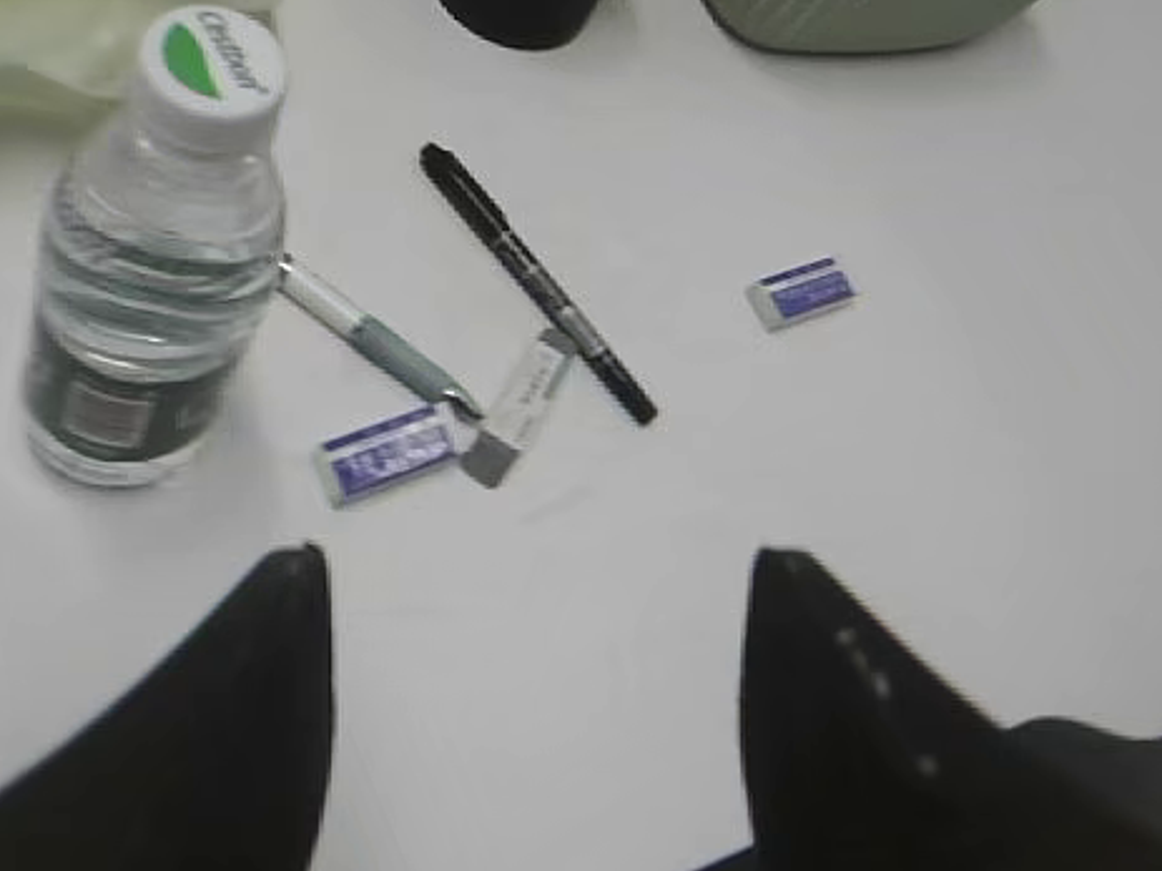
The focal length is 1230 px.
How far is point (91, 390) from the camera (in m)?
0.32
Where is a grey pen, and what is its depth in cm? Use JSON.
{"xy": [317, 299], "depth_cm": 43.1}
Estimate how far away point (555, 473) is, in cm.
43.6
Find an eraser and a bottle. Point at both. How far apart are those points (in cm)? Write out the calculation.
Eraser: at (806, 289), depth ≈ 51.3 cm
Bottle: at (166, 212), depth ≈ 27.8 cm
Offset in the image plane ≈ 20.1 cm
Depth offset = 51.3 − 27.8 = 23.5 cm
Straight-line distance = √(offset in the image plane² + depth offset²) = √(20.1² + 23.5²) = 30.9 cm
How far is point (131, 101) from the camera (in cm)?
26.1
